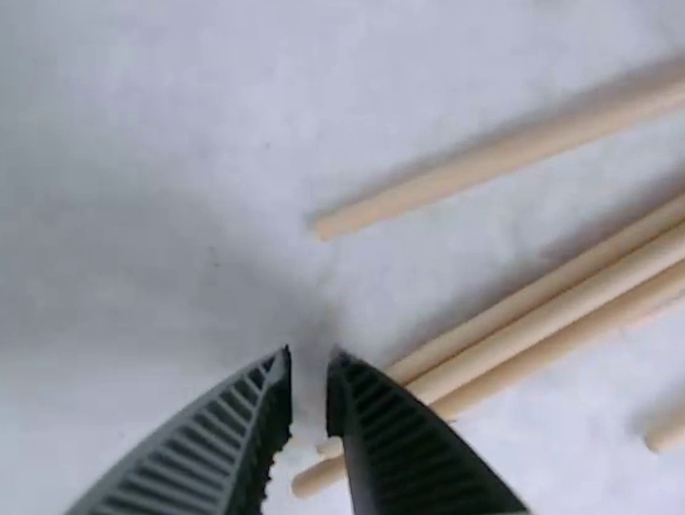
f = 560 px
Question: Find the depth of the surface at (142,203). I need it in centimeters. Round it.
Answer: Approximately 12 centimeters.

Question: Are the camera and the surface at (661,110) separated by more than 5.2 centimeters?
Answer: Yes.

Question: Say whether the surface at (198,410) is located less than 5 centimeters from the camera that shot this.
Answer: No.

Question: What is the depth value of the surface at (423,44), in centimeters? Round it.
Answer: Approximately 10 centimeters.

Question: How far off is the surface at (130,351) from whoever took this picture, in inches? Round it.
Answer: Approximately 5 inches.

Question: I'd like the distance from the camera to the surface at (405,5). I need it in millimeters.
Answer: Approximately 101 millimeters.

